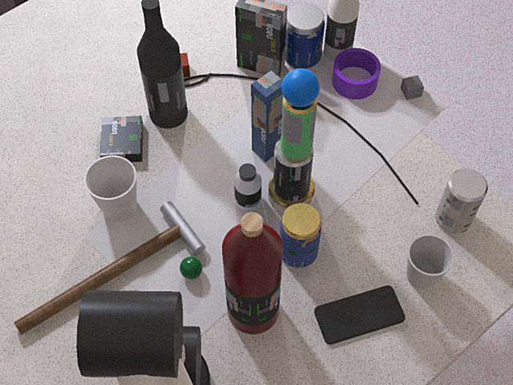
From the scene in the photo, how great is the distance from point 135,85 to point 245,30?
0.256 m

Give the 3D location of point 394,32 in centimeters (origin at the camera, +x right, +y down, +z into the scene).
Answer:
(46.6, -53.9, 257.0)

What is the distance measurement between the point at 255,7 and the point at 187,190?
36.3cm

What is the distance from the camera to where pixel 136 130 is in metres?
1.453

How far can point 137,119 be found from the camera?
146.6 cm

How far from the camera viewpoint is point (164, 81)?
136.7 centimetres

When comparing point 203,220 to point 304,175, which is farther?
point 203,220

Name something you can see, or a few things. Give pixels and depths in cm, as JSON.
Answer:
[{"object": "ball", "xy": [300, 87], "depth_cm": 110.7}, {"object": "box", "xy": [123, 137], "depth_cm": 144.5}]

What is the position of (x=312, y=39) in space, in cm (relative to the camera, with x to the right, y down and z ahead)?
(10.9, -29.8, 148.8)

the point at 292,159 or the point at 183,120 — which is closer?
the point at 292,159

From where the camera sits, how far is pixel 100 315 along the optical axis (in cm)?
81.0

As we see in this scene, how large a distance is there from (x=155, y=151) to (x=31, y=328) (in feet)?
1.326

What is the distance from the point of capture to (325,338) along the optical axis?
4.136 feet

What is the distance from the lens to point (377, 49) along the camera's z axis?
8.306ft

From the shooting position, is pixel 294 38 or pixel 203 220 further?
pixel 294 38

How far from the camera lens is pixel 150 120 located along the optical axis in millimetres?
1500

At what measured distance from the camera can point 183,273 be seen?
1301 mm

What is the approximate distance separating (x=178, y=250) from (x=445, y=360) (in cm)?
49.1
